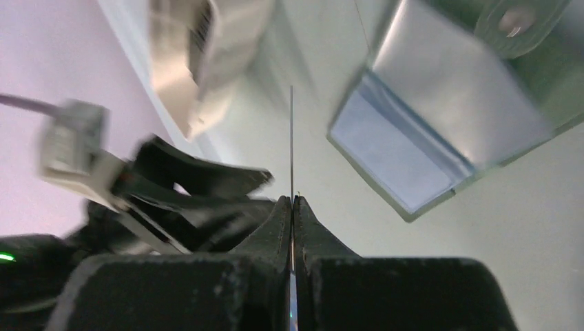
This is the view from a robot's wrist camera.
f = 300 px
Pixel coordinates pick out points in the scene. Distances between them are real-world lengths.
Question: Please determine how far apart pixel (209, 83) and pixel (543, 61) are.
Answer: 10.7 in.

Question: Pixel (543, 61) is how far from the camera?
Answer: 5.2 in.

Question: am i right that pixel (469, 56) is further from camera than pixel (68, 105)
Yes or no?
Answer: No.

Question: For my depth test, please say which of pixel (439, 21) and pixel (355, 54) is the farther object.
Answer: Pixel (355, 54).

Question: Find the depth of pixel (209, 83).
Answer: 12.2 in.

